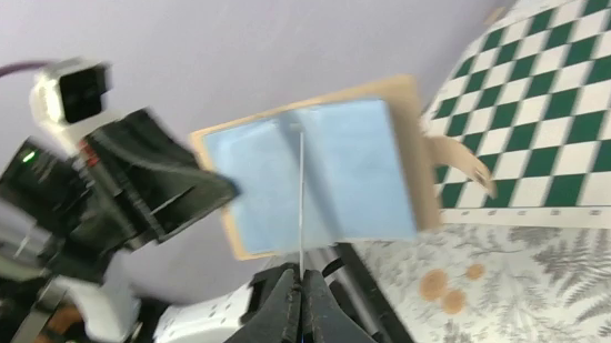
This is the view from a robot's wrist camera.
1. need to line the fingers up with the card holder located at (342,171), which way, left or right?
Right, I think.
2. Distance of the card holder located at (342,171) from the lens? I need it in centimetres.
Somewhere near 30.8 centimeters.
